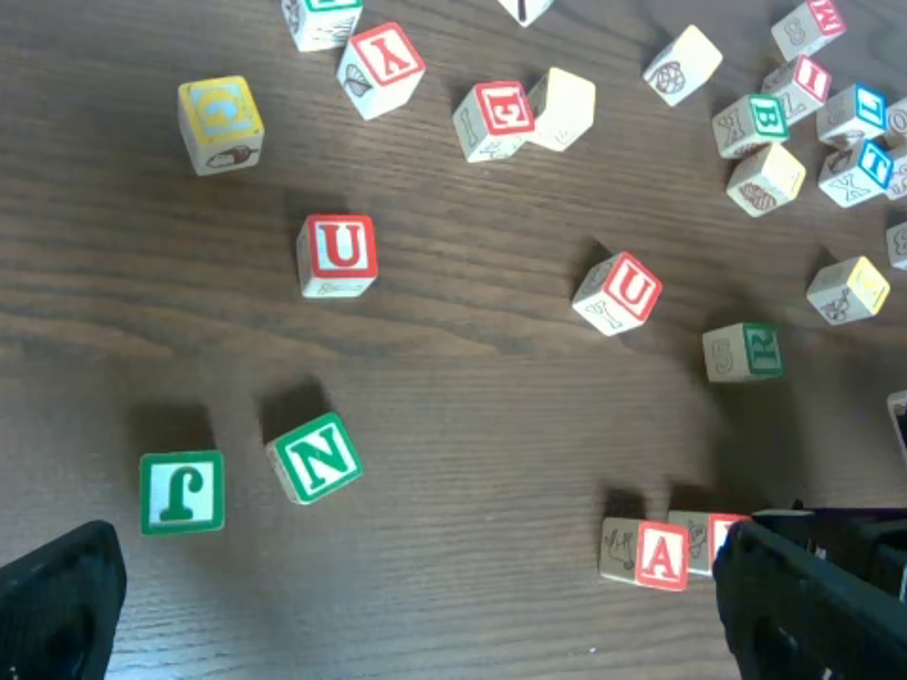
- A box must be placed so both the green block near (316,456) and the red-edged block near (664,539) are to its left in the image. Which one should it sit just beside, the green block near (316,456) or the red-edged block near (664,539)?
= the red-edged block
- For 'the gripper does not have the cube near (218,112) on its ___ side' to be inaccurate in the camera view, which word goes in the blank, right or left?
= left
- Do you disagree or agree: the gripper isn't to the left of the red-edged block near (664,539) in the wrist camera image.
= disagree
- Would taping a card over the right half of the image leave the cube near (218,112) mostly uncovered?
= yes
